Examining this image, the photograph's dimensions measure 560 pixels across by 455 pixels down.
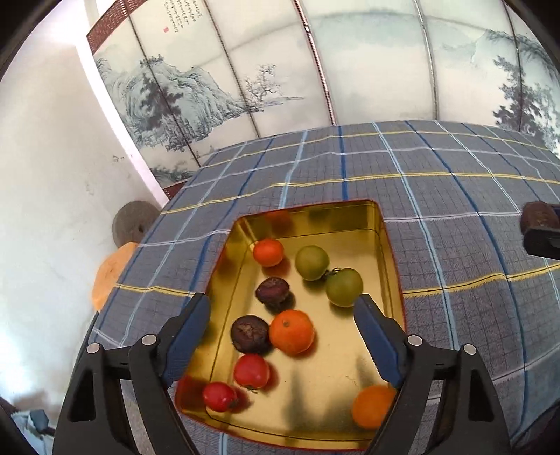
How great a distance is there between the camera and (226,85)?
37.33 inches

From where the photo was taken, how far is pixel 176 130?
118.5 cm

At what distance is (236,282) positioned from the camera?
0.841 feet

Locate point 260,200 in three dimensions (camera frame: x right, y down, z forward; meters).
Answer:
(-0.036, -0.064, 0.373)

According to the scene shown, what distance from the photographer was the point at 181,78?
91.2 cm

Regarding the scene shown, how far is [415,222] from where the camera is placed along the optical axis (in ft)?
0.793

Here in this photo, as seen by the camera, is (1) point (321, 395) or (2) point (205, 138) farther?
(2) point (205, 138)

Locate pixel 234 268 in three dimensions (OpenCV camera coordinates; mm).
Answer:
(-56, 39, 255)

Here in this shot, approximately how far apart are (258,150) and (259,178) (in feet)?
0.608

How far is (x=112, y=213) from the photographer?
4.044 ft

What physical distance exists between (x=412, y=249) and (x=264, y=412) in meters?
0.232

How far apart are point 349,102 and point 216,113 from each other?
30.08 inches

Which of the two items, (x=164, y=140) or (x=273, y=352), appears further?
(x=164, y=140)

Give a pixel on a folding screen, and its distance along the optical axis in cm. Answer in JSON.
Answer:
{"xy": [280, 70], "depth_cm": 76.7}

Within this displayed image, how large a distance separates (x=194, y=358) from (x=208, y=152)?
137.2 centimetres

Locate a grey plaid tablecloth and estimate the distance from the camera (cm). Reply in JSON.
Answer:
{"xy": [455, 196], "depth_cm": 24.6}

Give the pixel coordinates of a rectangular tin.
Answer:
(390, 245)

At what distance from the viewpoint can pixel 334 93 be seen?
0.743 m

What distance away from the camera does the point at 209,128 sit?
1165 mm

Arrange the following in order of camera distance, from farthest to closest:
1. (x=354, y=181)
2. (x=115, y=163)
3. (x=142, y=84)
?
1. (x=115, y=163)
2. (x=142, y=84)
3. (x=354, y=181)
